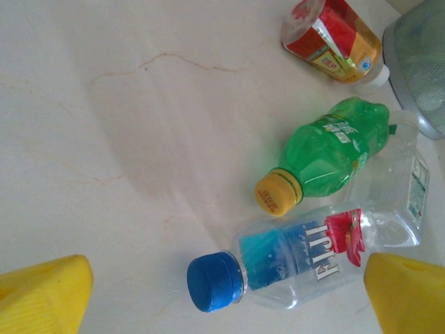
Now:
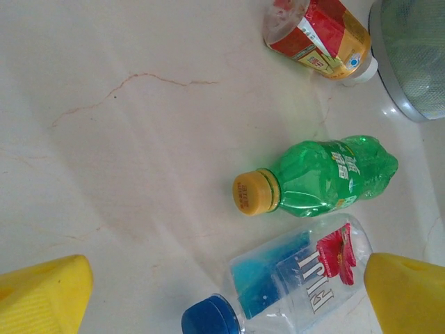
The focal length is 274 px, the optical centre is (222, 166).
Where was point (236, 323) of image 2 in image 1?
[239, 275]
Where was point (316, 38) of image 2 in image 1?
[329, 38]
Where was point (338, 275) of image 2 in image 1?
[345, 252]
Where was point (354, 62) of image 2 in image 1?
[365, 65]
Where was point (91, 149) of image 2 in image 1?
[121, 108]
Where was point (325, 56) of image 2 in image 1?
[338, 57]
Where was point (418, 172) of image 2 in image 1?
[433, 186]
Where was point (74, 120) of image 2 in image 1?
[109, 82]
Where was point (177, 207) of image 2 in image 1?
[192, 172]
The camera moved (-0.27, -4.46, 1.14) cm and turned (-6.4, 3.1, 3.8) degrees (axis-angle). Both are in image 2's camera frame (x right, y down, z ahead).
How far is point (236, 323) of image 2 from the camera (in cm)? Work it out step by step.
Same point in image 1: (239, 275)
Lens distortion: small
Corrected for the turn = (239, 275) rotated by (6.4, -3.1, -3.8) degrees = (230, 240)
Disparity in y = 240 − 323 = -83 px
Pixels from centre = 240 − 166 = 74 px
Depth = (focal length × move down − pixels from centre × move ahead) ÷ disparity = (274 × (-4.46) − 74 × 1.14) ÷ (-83) = (-1222.04 − 84.36) ÷ (-83) = -1306.4 ÷ (-83) = 15.7 cm
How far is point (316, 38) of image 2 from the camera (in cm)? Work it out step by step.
Same point in image 1: (329, 38)
Lens distortion: small
Corrected for the turn = (329, 38) rotated by (6.4, -3.1, -3.8) degrees = (308, -5)
Disparity in y = -5 − 38 = -43 px
Pixels from centre = -5 − 166 = -171 px
Depth = (focal length × move down − pixels from centre × move ahead) ÷ disparity = (274 × (-4.46) − (-171) × 1.14) ÷ (-43) = (-1222.04 − (-194.94)) ÷ (-43) = -1027.1 ÷ (-43) = 23.9 cm
